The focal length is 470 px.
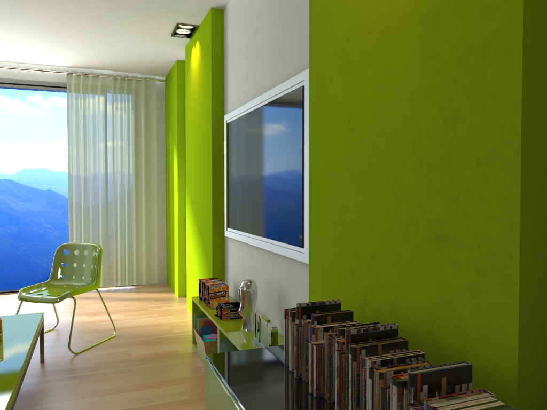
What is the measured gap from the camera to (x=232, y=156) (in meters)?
3.47

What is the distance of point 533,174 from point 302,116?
1372 millimetres

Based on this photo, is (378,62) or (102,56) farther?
(102,56)

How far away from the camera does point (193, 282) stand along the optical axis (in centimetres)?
450

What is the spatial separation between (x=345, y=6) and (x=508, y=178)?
3.30 ft

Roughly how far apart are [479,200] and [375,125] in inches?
20.5

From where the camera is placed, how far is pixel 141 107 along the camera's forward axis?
19.2 feet

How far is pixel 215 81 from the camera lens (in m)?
3.75

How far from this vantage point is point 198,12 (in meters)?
3.82

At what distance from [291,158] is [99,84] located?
4046mm

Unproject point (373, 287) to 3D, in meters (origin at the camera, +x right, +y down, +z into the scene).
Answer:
(0.34, 0.28, 1.62)

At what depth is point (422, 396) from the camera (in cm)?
100

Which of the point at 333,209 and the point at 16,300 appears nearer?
the point at 333,209

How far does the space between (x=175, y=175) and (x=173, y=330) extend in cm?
197

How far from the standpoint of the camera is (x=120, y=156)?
575 cm

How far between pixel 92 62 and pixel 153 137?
1.10 meters

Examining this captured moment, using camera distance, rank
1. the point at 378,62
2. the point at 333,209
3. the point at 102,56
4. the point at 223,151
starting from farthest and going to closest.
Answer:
1. the point at 102,56
2. the point at 223,151
3. the point at 333,209
4. the point at 378,62

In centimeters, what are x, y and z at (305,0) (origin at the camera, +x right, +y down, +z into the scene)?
(16, -101, 234)

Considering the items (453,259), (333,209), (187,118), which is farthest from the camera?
(187,118)

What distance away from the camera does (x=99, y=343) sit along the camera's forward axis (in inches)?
145

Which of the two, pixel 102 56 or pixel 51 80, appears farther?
pixel 51 80

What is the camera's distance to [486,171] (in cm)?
115

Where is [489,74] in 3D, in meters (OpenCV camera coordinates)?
(0.52, -0.31, 1.14)
